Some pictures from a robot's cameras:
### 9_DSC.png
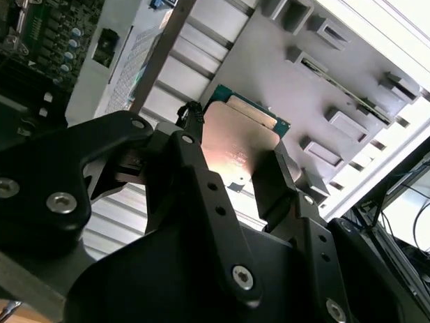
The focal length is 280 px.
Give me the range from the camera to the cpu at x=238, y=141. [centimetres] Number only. 15.2
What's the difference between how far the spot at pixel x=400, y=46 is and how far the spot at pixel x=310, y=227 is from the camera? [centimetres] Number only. 20.7
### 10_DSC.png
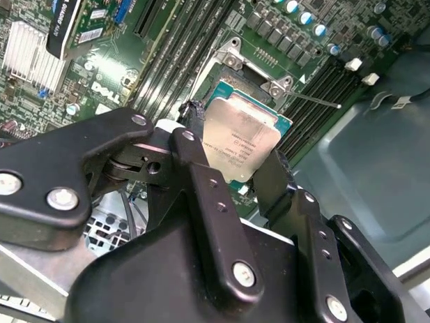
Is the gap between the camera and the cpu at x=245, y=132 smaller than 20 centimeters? yes
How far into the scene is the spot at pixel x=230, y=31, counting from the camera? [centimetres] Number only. 21.9
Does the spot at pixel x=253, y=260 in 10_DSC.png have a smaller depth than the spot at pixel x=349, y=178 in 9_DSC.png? yes
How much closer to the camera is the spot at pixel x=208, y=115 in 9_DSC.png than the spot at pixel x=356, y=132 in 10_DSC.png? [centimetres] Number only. 9.4
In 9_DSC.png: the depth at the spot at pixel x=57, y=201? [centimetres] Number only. 6.6
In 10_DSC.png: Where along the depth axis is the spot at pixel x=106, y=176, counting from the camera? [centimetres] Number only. 10.1
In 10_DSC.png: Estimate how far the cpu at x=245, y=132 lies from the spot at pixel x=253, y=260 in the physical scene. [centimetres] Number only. 8.9
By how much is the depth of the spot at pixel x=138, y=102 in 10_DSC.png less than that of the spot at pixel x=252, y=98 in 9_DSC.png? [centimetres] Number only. 8.5
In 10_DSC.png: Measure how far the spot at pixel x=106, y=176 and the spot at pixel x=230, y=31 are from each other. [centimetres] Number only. 16.9
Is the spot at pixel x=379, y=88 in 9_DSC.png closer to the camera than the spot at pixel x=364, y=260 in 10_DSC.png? no
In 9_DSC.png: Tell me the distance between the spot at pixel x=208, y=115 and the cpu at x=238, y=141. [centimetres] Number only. 2.3
